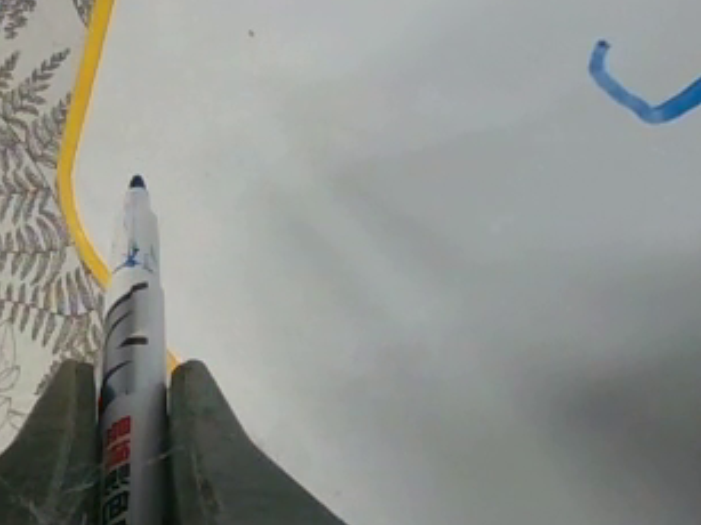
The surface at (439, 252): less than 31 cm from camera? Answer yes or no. yes
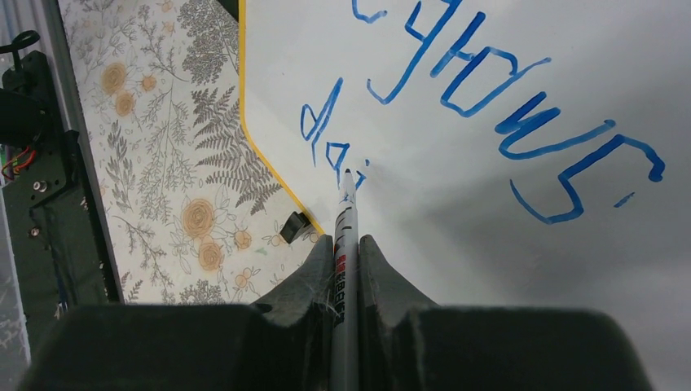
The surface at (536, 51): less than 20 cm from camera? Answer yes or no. yes
